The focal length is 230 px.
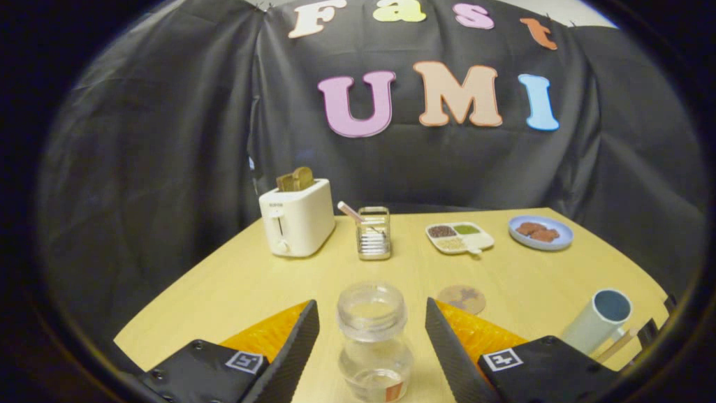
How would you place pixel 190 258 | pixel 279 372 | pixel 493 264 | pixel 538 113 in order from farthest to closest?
1. pixel 538 113
2. pixel 190 258
3. pixel 493 264
4. pixel 279 372

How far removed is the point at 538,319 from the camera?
0.223 meters

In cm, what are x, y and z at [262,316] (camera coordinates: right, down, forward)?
(-15.6, 20.1, 29.5)

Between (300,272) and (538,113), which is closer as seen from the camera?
(300,272)

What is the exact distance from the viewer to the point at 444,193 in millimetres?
819

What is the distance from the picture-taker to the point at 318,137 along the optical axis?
81.2 centimetres

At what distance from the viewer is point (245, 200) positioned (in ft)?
2.693

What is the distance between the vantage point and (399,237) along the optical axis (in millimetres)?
564

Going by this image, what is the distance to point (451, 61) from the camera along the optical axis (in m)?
0.675

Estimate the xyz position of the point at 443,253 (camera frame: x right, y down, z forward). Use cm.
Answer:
(18.7, 13.1, 46.5)

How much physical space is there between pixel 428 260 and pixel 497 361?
1.342 ft

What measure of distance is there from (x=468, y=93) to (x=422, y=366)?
3.058 ft

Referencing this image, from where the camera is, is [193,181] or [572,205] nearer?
[193,181]

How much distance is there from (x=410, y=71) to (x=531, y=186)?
721 mm

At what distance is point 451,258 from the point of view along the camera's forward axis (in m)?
0.441

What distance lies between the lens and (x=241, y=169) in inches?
31.14

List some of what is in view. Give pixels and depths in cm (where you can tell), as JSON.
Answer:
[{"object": "small wire rack", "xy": [374, 233]}, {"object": "round brown coaster", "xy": [462, 298], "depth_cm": 31.3}, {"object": "clear bottle", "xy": [374, 342]}, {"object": "pale cup", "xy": [598, 321]}, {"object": "blue plate", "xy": [541, 232], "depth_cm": 48.1}, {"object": "divided tray", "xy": [459, 237], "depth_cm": 49.3}]

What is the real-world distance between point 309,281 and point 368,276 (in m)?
0.112
